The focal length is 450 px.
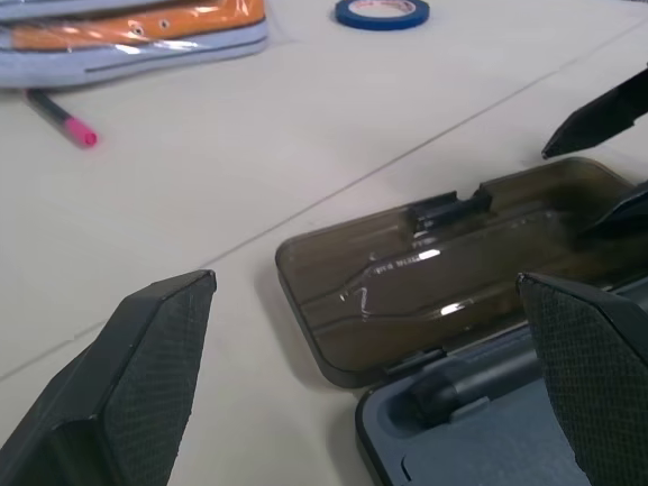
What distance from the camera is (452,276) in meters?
0.21

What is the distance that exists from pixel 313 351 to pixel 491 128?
0.23m

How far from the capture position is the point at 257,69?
1.396 ft

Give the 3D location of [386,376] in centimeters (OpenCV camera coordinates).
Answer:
(2.3, 5.0, 16.4)

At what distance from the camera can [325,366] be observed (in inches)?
6.88

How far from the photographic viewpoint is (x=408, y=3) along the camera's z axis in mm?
551

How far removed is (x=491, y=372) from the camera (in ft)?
0.51

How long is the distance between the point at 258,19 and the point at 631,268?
38.9cm

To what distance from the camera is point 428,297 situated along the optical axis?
202 mm

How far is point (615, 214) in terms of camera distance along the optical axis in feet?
0.72

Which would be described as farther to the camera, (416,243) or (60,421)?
(416,243)

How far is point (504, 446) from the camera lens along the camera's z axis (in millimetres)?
141

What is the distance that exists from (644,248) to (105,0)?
0.43 metres

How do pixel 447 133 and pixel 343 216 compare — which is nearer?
pixel 343 216

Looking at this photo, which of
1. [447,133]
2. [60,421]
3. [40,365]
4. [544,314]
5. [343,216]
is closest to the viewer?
[60,421]

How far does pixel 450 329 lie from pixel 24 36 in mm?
397

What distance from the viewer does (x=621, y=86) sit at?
0.25m

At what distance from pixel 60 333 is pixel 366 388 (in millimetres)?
139

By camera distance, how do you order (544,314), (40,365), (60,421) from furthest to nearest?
(40,365), (544,314), (60,421)

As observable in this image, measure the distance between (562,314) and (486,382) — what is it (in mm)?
80

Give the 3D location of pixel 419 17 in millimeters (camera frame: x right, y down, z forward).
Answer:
(110, -260, 510)

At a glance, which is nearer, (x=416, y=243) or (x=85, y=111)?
(x=416, y=243)

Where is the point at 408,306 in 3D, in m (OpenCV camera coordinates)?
(0.038, 0.029, 0.197)
